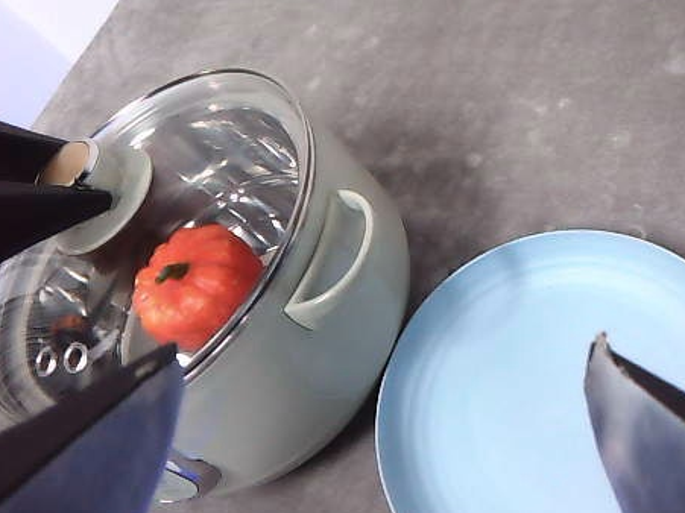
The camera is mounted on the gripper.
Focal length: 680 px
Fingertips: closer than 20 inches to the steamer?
Yes

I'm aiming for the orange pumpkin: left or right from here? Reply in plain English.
The lateral correction needed for the orange pumpkin is to the left.

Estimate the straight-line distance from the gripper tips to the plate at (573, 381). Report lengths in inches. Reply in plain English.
The gap from the gripper tips to the plate is around 10.4 inches.

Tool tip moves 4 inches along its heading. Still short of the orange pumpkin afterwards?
Yes

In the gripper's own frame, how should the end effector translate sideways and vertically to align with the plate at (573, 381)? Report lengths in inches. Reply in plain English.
To center the plate at (573, 381) on the tool axis, the gripper moves 4.0 inches right and 5.5 inches down.

